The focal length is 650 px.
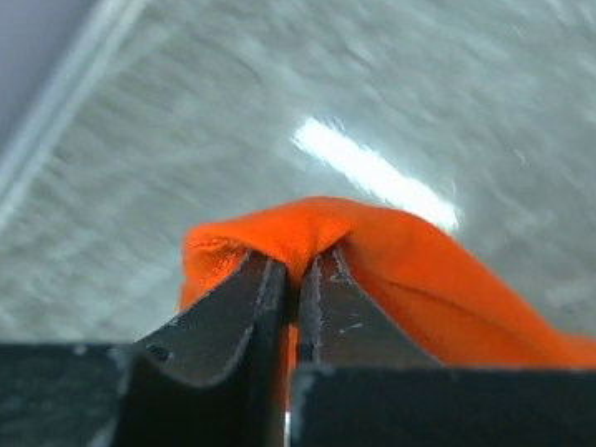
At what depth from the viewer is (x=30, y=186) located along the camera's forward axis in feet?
1.386

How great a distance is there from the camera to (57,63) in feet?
1.404

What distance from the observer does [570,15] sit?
36.7 cm

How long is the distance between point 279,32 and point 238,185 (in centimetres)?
9.9

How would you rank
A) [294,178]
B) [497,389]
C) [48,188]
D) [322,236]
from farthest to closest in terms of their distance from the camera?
[48,188] > [294,178] > [322,236] > [497,389]

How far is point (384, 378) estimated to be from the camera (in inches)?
1.33

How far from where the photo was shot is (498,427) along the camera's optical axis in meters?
0.032

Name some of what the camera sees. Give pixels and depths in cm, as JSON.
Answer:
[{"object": "metal rail", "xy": [82, 75], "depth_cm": 42.1}]

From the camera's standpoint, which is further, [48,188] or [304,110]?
[48,188]

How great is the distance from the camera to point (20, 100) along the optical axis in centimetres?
43.6

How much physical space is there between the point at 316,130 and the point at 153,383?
35.6 cm

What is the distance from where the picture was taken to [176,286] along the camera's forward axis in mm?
401

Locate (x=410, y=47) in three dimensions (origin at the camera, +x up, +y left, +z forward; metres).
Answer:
(0.106, -0.068, 0.383)

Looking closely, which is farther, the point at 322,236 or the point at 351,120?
the point at 351,120

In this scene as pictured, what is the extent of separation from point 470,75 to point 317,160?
0.104 m

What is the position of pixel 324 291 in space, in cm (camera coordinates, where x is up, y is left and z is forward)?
(-1.0, -0.4, 10.2)

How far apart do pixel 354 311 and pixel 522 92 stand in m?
0.315

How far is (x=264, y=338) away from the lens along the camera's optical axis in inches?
3.37
